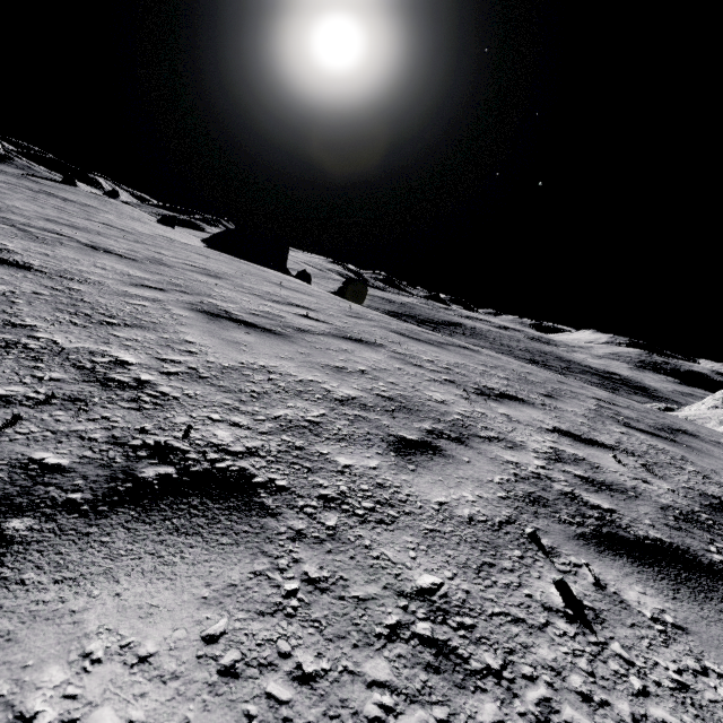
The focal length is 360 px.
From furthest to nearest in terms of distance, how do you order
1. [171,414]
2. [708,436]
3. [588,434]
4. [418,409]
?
[708,436], [588,434], [418,409], [171,414]

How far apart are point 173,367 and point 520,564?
2240 mm

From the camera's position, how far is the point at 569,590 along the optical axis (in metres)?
1.37

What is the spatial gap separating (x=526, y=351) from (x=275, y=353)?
65600 millimetres

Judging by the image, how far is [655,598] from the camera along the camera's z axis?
151cm

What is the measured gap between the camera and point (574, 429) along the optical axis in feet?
13.0

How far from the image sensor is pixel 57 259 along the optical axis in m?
4.65

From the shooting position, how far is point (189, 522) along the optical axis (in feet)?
3.93

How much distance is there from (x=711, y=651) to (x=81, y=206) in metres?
28.5

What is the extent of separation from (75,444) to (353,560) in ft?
3.78

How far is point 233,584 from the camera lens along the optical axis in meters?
1.03

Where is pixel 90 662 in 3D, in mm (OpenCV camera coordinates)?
(-574, 638, 767)

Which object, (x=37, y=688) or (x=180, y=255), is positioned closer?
(x=37, y=688)

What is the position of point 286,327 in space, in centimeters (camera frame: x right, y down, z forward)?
(-97, -45, 468)

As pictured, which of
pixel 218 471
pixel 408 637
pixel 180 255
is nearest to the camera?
pixel 408 637

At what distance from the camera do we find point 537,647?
111cm

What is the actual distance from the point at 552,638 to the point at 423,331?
829 cm

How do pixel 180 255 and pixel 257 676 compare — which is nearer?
pixel 257 676

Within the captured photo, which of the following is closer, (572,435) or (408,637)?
(408,637)

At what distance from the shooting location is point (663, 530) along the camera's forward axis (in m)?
2.14

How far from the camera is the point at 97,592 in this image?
0.91 meters

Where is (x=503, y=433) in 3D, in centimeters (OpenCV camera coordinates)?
(120, 61, 305)

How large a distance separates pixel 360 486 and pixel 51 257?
17.6 feet
